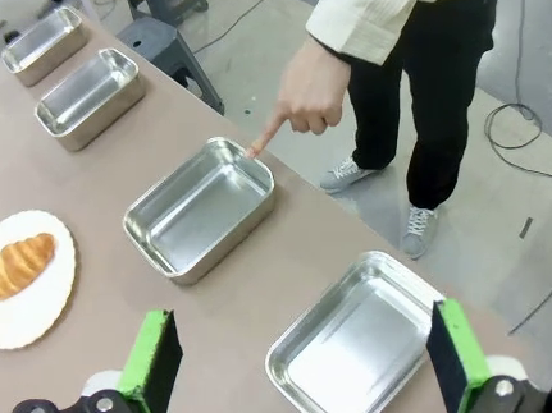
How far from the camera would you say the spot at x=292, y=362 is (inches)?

About 19.6 inches.

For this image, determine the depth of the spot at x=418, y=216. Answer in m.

About 1.461 meters.

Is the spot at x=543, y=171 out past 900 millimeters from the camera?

Yes.

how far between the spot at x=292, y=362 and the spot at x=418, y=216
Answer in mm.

About 1070 millimeters.

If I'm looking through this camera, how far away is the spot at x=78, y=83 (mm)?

About 765 millimeters.

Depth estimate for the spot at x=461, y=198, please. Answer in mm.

About 1539 millimeters.

